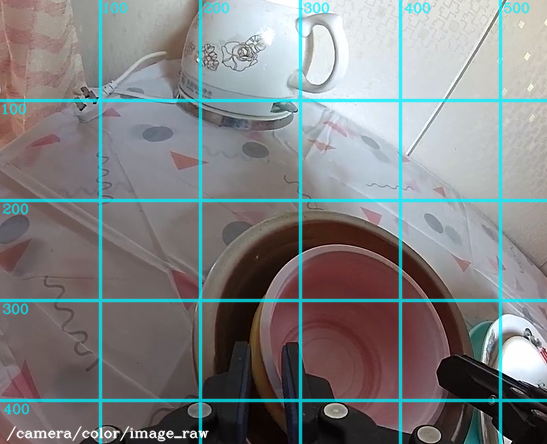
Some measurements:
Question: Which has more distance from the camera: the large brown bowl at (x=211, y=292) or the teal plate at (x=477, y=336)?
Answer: The teal plate.

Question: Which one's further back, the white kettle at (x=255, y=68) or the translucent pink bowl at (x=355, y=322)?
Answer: The white kettle.

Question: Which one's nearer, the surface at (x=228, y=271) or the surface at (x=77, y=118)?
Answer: The surface at (x=228, y=271).

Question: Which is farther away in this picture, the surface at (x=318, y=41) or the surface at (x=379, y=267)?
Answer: The surface at (x=318, y=41).

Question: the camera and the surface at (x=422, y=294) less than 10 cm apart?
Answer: No.

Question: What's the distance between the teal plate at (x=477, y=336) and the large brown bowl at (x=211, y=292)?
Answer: 23.7 cm.

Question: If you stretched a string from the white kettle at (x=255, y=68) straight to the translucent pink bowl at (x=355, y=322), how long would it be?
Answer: 25.3 cm.

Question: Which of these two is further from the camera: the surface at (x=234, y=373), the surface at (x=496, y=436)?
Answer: The surface at (x=496, y=436).

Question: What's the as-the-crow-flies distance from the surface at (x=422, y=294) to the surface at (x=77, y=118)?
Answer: 36.4 cm.

